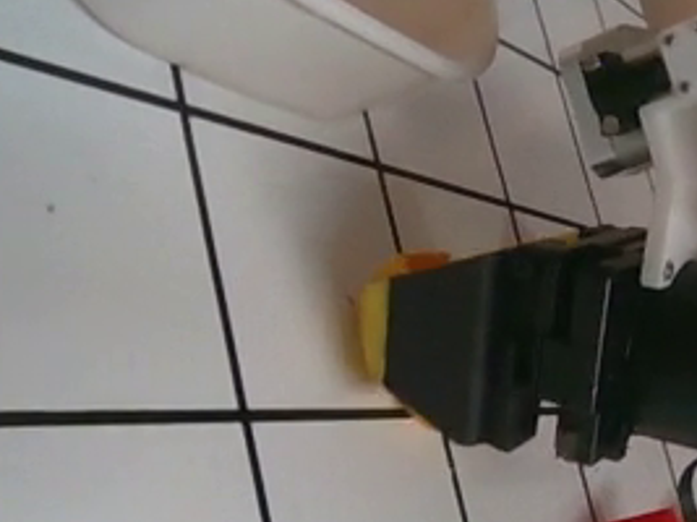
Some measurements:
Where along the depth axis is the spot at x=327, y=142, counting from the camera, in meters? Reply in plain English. From the viewpoint of this photo, the spot at x=327, y=142 is 0.389 m away.
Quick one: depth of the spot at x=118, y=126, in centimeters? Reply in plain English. Along the camera's viewing axis, the spot at x=118, y=126 is 30.8 cm out.
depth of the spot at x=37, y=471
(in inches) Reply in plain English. Relative to the camera, the spot at x=37, y=471 sits at a depth of 9.6 in.
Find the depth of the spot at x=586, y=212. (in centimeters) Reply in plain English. The camera is separated from the spot at x=586, y=212 by 55.6 cm.
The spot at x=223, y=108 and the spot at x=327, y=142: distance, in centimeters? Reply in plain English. The distance separating the spot at x=223, y=108 and the spot at x=327, y=142 is roughly 5.3 cm.
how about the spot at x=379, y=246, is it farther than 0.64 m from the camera No
